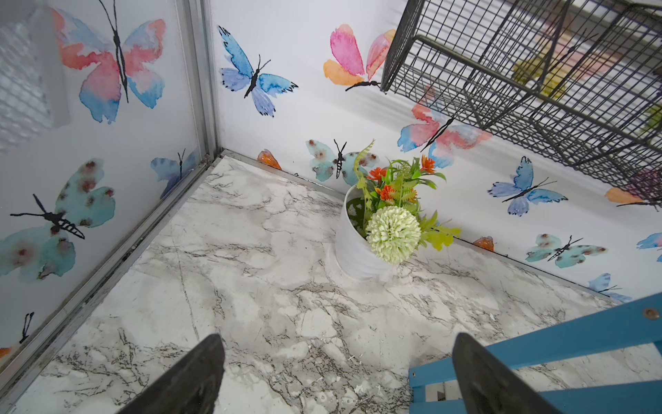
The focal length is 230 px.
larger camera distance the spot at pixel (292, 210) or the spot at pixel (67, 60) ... The spot at pixel (292, 210)
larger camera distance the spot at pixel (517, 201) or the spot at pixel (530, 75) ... The spot at pixel (517, 201)
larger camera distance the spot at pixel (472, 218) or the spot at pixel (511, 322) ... The spot at pixel (472, 218)
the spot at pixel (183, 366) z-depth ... 75 mm
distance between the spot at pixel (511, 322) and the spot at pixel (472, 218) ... 203 mm
